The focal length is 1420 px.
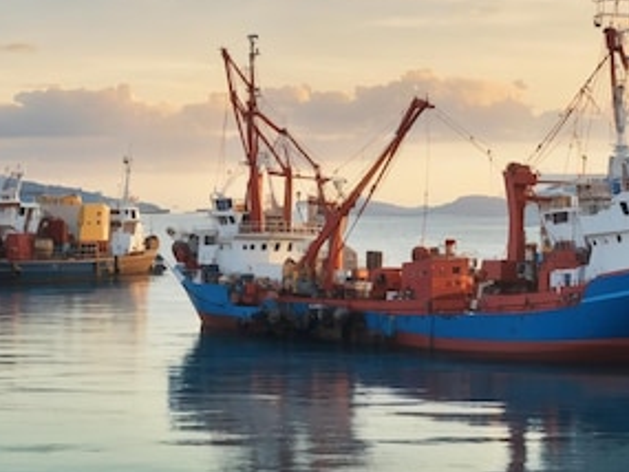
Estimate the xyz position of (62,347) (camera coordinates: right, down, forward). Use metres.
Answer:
(-10.01, 4.44, 57.66)

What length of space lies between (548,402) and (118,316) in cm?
4094

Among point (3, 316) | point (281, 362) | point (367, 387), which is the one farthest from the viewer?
point (3, 316)

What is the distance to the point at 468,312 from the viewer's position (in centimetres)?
5141

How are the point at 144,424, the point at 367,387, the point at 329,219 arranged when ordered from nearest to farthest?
the point at 144,424 → the point at 367,387 → the point at 329,219

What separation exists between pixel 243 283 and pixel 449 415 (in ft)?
95.0

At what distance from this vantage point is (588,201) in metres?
52.0

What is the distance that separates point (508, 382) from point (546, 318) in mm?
5015

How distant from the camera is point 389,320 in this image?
181ft

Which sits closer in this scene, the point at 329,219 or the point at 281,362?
the point at 281,362

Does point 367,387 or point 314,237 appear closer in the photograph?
point 367,387

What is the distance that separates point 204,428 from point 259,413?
2.83 m

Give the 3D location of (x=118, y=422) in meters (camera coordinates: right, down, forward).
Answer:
(-4.94, 4.70, 36.42)

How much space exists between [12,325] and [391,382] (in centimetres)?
2973

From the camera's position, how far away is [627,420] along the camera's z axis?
35187mm

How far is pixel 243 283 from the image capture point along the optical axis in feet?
212

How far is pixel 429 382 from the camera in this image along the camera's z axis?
144 ft

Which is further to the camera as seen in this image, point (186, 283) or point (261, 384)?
point (186, 283)

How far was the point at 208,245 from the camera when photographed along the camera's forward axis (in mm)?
73643

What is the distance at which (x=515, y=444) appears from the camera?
31830 millimetres

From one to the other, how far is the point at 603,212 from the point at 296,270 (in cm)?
1871

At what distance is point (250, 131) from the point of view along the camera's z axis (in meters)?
72.3

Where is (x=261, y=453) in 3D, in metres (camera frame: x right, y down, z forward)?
(-1.13, 4.70, 30.96)
